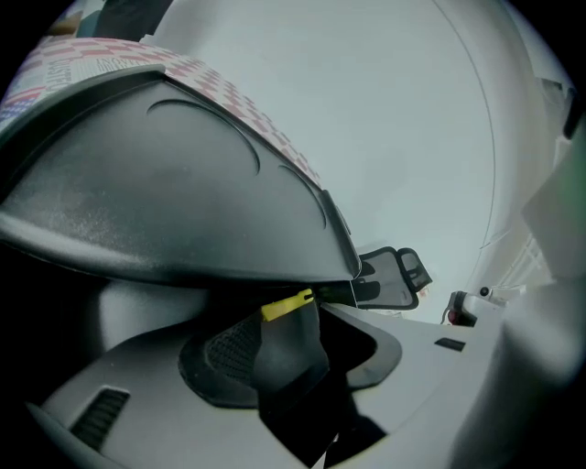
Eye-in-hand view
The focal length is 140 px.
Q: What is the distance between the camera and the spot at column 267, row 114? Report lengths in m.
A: Close to 0.576 metres.
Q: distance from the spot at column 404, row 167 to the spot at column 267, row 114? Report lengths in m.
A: approx 0.822 metres
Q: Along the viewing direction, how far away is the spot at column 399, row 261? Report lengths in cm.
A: Somewhere near 85.9 centimetres.
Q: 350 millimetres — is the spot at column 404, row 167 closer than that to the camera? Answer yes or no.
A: no
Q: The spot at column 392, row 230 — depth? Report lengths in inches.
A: Looks like 36.3 inches.
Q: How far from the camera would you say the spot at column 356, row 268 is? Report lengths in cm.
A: Depth: 15.6 centimetres.
